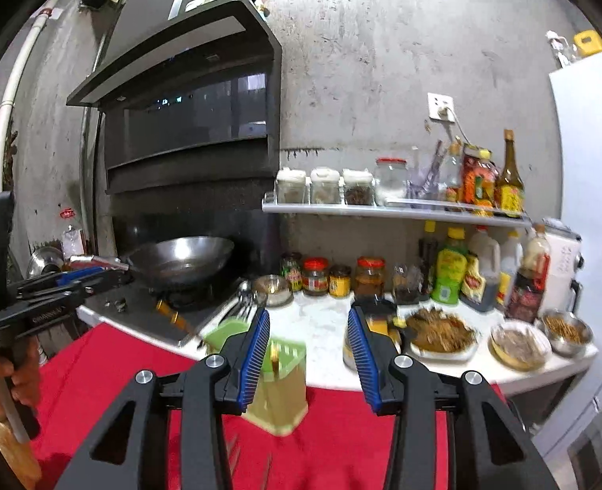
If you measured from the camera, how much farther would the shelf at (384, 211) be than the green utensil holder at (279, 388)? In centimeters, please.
32.2
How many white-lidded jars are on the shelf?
There are three white-lidded jars on the shelf.
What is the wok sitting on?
The wok is sitting on the black stove.
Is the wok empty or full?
The wok looks empty.
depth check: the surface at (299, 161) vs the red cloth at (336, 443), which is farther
surface at (299, 161)
